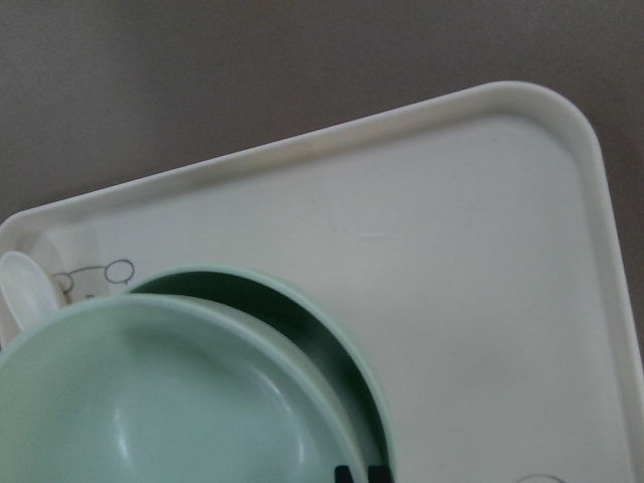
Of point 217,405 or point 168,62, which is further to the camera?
point 168,62

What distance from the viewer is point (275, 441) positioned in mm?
190

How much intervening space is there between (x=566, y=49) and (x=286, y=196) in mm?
127

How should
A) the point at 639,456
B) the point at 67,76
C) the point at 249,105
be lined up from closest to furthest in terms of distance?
the point at 639,456, the point at 249,105, the point at 67,76

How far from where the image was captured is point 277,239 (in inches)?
8.47

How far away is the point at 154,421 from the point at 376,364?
0.097 metres

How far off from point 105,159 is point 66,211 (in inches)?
1.37

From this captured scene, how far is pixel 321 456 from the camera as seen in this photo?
0.186 meters

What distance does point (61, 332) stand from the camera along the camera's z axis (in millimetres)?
179

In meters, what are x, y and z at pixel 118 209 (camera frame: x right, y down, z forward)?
(-0.106, -0.016, 0.240)

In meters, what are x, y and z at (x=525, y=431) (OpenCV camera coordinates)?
(0.082, 0.077, 0.187)

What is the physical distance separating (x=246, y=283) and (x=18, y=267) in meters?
0.122

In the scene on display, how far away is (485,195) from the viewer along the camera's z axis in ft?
0.612

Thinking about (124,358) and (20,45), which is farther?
(20,45)

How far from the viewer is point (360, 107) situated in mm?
203

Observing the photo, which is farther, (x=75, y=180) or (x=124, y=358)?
(x=75, y=180)

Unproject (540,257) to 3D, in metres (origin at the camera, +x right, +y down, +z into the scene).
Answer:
(0.086, 0.007, 0.182)

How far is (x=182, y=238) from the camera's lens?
0.756 ft

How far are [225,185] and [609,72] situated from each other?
0.165 m

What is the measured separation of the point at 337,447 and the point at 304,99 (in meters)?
0.148

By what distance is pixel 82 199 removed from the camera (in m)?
0.242

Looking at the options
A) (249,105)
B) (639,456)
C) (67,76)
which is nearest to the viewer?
(639,456)

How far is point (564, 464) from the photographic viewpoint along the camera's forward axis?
0.601 ft
